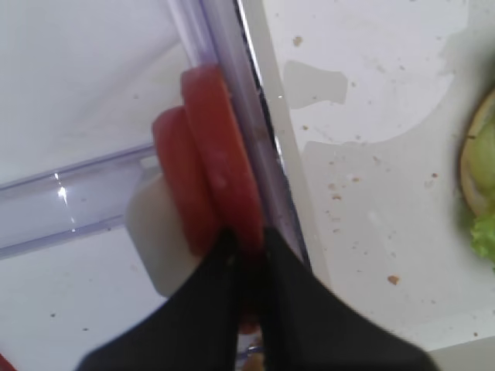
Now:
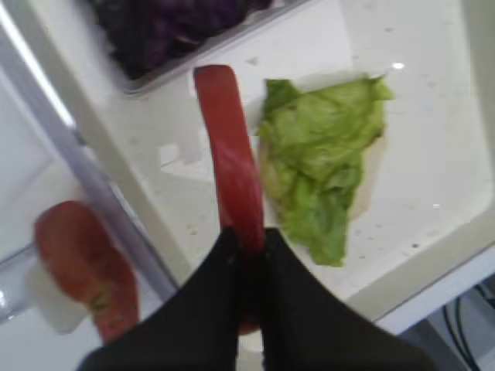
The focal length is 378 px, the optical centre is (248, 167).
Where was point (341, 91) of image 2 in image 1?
out of view
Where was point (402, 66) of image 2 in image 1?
out of view
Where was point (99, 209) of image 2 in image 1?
hidden
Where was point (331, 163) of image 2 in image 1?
out of view
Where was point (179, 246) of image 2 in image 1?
[308, 208]
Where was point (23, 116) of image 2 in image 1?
out of view
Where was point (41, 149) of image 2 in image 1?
[170, 18]
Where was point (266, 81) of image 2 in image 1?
out of view
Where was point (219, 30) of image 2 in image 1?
out of view
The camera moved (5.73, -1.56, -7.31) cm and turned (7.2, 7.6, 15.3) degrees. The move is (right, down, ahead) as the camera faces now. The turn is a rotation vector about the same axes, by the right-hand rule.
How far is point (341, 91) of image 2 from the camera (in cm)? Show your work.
Same point in image 1: out of view, so can't triangulate
Estimated depth ~ 21.6 cm
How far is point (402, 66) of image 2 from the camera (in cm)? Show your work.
Same point in image 1: out of view, so can't triangulate
Estimated depth ~ 25.3 cm
